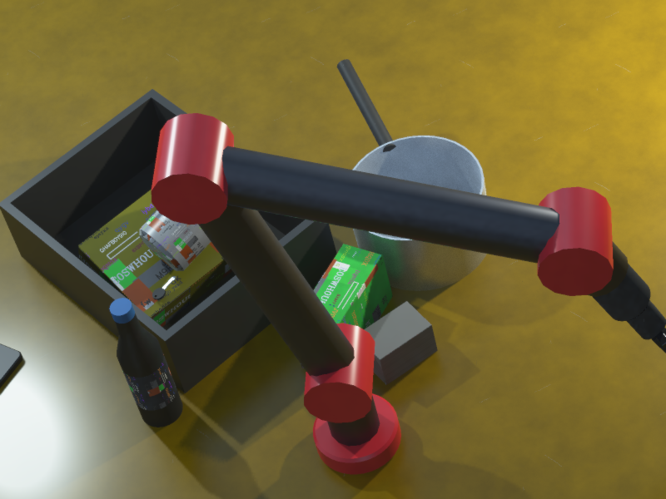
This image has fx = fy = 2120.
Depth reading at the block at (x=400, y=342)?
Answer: roughly 2.89 metres
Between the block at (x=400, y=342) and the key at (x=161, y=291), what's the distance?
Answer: roughly 0.36 metres
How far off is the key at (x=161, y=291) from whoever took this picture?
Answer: roughly 3.01 metres
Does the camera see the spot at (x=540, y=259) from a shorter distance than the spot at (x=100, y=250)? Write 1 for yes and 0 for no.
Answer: 1
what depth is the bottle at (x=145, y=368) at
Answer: roughly 2.85 metres
